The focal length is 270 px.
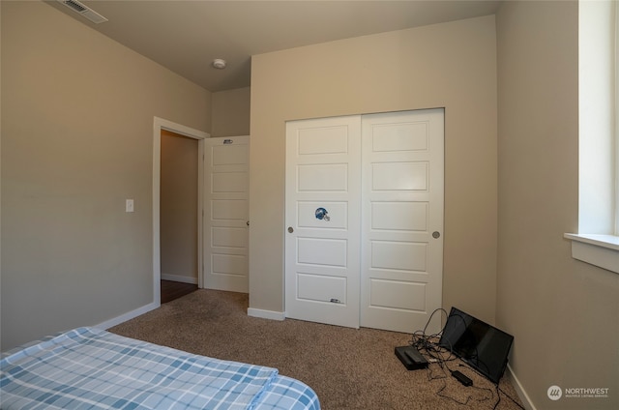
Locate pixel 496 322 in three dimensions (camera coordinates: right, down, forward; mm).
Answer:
(1533, 962, 2195)

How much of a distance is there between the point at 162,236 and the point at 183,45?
9.12 ft

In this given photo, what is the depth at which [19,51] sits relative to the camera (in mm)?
1977

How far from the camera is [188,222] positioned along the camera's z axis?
13.2 ft

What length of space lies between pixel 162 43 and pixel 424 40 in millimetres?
2524

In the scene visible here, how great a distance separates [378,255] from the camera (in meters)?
2.58

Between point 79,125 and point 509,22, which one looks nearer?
point 509,22

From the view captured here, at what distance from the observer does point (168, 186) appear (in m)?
4.15

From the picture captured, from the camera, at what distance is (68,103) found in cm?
229

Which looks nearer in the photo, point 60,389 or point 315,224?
point 60,389

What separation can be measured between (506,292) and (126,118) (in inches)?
149

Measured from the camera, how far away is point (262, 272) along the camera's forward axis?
9.45 feet

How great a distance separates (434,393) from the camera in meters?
1.70

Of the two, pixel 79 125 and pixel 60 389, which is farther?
pixel 79 125

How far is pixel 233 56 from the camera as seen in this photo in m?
2.94

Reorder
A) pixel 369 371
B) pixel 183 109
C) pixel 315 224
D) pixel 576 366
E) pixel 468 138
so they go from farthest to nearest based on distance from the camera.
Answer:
pixel 183 109, pixel 315 224, pixel 468 138, pixel 369 371, pixel 576 366

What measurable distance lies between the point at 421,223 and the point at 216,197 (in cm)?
266

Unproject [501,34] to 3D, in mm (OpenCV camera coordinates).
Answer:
(1516, -1348, 2117)

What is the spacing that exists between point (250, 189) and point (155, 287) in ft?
5.30

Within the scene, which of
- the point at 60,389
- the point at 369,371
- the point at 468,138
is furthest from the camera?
the point at 468,138

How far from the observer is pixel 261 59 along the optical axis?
2.89 m

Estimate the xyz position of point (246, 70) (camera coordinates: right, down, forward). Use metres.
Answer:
(-0.77, -1.63, 3.24)

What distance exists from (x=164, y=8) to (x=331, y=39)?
1.46 meters
